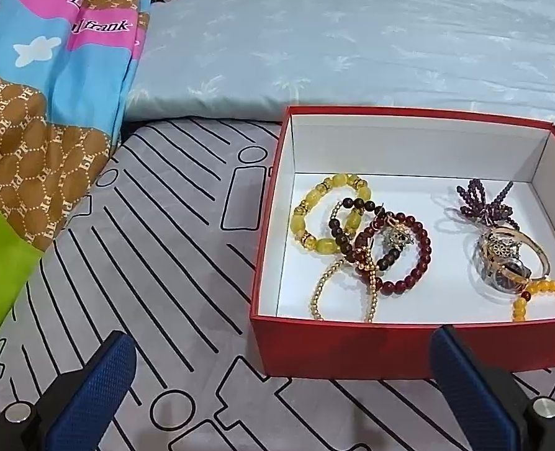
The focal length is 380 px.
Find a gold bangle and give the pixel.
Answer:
(521, 250)

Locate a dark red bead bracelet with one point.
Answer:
(416,258)

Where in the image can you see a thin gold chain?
(329, 284)

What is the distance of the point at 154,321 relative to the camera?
23.0 centimetres

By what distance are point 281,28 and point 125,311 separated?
1.410 ft

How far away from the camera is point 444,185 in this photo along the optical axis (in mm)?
297

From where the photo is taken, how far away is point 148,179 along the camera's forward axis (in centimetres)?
33.0

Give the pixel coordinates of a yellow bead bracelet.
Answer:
(316, 216)

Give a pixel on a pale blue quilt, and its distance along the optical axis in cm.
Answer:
[402,54], 41.2 cm

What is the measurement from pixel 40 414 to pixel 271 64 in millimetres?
406

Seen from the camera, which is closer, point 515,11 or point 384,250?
point 384,250

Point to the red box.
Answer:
(402, 352)

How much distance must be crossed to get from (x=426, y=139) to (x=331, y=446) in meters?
0.230

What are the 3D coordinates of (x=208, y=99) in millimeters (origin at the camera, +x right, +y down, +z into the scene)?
(-69, -127, 366)

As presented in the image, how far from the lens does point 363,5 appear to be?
0.570 metres

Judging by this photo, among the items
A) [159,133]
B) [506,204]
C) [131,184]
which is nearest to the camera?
[506,204]

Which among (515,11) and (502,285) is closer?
(502,285)

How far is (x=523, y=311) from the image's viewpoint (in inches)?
8.08

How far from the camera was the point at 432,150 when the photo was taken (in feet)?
0.942

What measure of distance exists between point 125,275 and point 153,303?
3.6 centimetres

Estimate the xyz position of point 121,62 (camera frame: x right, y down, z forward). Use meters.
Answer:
(-0.190, -0.197, 0.406)

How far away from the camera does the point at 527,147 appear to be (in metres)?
0.269

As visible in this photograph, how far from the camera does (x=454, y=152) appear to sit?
0.935 feet
